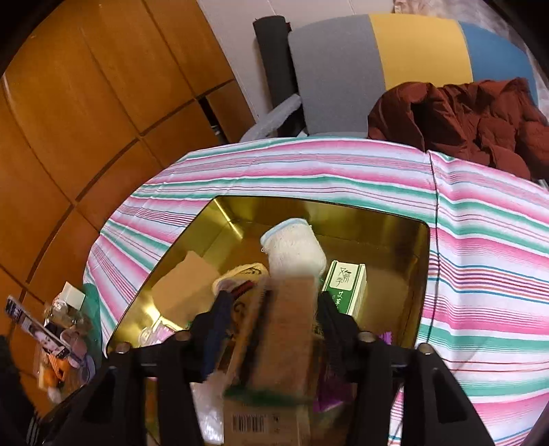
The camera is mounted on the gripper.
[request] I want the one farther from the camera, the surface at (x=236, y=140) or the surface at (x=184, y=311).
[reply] surface at (x=236, y=140)
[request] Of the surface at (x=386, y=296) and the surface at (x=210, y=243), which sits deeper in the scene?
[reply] surface at (x=210, y=243)
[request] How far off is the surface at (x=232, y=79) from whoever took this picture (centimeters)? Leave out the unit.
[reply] 101.4
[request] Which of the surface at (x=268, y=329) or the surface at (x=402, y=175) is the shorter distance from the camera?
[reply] surface at (x=268, y=329)
